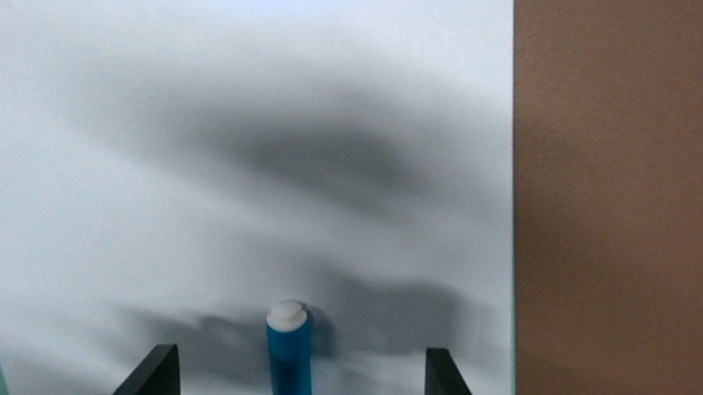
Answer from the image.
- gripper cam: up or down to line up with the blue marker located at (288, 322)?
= up
